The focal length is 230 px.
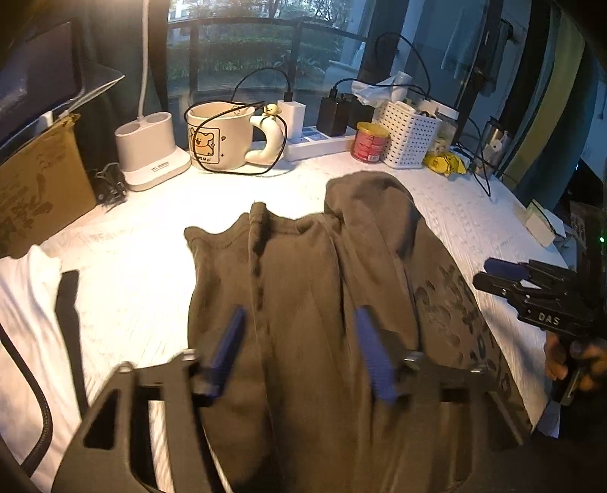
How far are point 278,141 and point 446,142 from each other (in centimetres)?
35.3

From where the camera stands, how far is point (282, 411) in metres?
0.117

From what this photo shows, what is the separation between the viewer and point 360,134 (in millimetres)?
344

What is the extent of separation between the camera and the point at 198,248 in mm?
185

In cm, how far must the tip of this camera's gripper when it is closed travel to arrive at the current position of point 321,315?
2.9

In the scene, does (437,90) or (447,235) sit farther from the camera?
(437,90)

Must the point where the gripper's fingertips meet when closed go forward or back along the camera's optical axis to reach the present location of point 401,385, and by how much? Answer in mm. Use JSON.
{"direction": "back", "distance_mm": 70}

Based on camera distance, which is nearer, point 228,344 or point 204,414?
point 228,344

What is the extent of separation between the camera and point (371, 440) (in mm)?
105

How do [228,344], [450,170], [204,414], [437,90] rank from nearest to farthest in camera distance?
[228,344], [204,414], [450,170], [437,90]

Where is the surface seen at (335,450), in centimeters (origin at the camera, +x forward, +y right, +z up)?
(10.4, 2.1, -12.3)

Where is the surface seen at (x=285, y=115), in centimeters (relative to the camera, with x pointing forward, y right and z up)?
(31.0, -2.5, 20.5)

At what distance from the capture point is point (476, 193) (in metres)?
0.394

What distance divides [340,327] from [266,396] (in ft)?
0.219

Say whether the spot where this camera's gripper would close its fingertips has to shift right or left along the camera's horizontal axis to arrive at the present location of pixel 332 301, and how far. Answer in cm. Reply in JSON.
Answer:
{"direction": "right", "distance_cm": 2.1}

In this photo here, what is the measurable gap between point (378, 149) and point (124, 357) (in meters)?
0.434

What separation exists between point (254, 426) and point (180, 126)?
0.398 metres

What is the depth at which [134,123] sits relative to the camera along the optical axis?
22.7cm

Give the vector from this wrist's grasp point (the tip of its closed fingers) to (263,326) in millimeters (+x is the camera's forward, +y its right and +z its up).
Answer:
(11, -24, -13)

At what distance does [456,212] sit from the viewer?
32.6cm

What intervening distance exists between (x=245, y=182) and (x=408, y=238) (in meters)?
0.204

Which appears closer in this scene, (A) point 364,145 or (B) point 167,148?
(B) point 167,148

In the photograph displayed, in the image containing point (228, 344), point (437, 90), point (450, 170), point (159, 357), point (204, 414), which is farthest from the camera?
point (437, 90)

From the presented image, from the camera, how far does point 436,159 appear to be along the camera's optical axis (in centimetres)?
38.9

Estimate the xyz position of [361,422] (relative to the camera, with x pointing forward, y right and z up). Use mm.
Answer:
(115, 38, -108)

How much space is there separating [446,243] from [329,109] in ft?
0.904

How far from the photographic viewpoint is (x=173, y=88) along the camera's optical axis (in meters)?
0.262
